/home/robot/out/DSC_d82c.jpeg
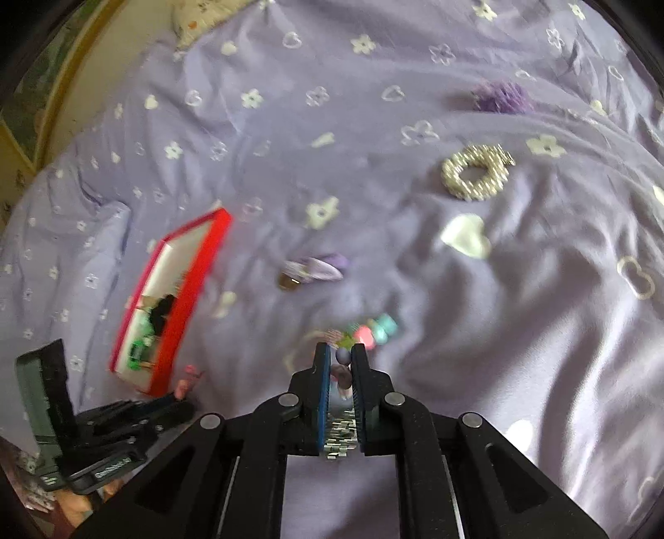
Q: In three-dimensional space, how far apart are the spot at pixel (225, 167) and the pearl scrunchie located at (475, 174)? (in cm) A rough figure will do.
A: It comes to 46 centimetres.
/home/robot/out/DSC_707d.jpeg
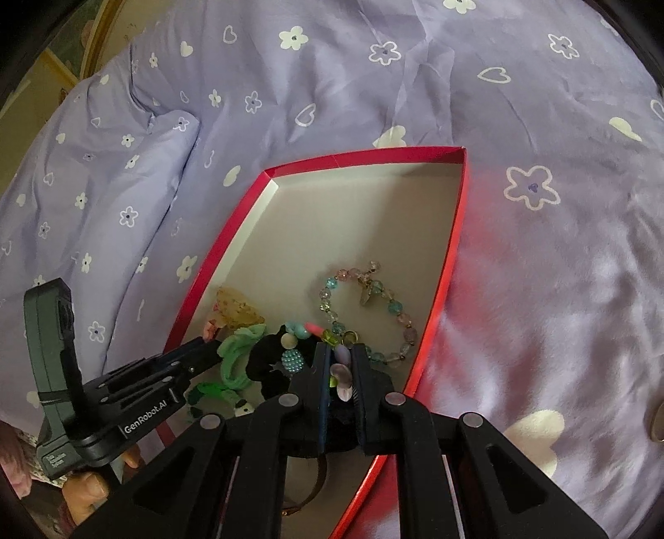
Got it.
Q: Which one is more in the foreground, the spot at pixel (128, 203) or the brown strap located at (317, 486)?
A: The brown strap located at (317, 486).
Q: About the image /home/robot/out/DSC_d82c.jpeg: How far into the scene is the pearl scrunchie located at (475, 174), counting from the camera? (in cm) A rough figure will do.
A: Somewhere near 18 centimetres.
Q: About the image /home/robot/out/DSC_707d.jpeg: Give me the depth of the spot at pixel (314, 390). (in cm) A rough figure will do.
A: The depth is 8 centimetres.
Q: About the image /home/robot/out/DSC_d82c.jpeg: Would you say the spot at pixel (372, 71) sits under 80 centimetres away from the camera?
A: Yes
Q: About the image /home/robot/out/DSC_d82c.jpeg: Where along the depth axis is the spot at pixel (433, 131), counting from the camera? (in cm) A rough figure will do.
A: I'd say 23 centimetres.
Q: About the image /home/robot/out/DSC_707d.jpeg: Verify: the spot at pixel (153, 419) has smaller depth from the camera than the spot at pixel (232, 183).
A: Yes
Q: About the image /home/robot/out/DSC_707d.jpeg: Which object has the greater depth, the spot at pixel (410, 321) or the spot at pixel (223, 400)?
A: The spot at pixel (223, 400), by depth.
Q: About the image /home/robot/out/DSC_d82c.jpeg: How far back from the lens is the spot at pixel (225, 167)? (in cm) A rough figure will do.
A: I'd say 45 centimetres.
